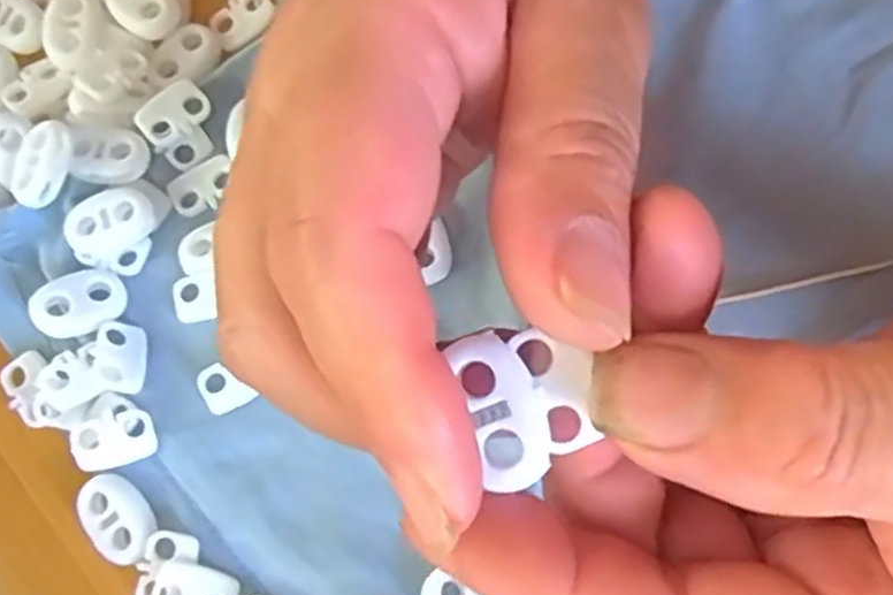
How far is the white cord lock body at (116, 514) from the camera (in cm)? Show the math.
Edge pixels: (84, 483), (142, 557)
Actual size ≈ 2.2 cm
Size in pixels = √((142 - 84)² + (557 - 483)²) = 94 px
Focal length ≈ 860 px
Depth = focal length × actual size / size in pixels = 860 × 2.2 / 94 = 20.1 cm
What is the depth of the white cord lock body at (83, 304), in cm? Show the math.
Edge pixels: (31, 321), (124, 284)
Actual size ≈ 2.5 cm
Size in pixels = √((124 - 31)² + (321 - 284)²) = 100 px
Depth = focal length × actual size / size in pixels = 860 × 2.5 / 100 = 21.5 cm
